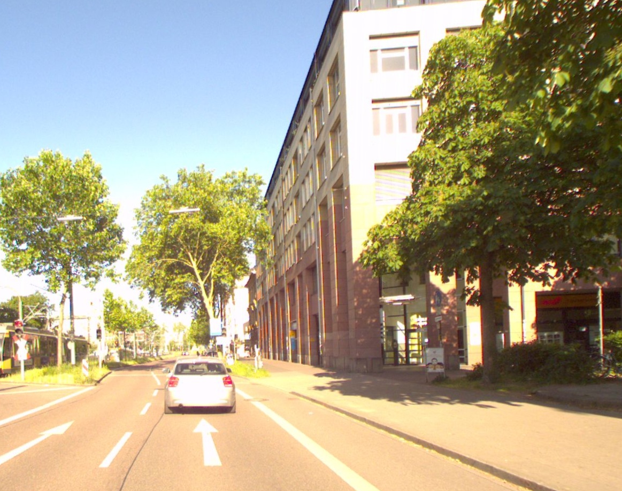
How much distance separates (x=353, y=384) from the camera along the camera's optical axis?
65.4ft

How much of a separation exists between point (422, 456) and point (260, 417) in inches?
191

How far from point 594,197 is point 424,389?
765 centimetres

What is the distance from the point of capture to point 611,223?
11.7m

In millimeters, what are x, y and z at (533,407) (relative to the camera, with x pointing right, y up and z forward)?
(4513, -3383, 11628)

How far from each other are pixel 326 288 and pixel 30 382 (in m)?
19.3

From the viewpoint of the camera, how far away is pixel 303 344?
43250mm

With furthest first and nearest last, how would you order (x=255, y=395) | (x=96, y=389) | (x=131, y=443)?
(x=96, y=389) > (x=255, y=395) > (x=131, y=443)

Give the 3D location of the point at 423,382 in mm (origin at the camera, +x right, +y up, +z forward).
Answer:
(3963, -4931, 19554)

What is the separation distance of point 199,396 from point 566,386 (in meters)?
9.32

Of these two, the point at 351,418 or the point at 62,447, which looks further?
the point at 351,418

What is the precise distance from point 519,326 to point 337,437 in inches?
837

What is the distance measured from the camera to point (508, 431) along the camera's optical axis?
347 inches

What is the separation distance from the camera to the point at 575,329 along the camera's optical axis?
113 feet

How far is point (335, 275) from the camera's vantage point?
3130cm

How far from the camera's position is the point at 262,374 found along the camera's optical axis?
27.6m

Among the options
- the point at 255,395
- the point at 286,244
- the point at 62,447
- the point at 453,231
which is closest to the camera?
the point at 62,447

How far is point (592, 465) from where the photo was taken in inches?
254

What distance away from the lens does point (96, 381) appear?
22.5 meters

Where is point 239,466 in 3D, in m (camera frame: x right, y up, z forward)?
(-0.92, -2.85, 6.45)

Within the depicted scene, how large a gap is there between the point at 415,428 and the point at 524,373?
358 inches

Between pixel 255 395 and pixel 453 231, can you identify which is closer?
pixel 453 231

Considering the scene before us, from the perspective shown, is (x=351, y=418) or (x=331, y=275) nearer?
(x=351, y=418)
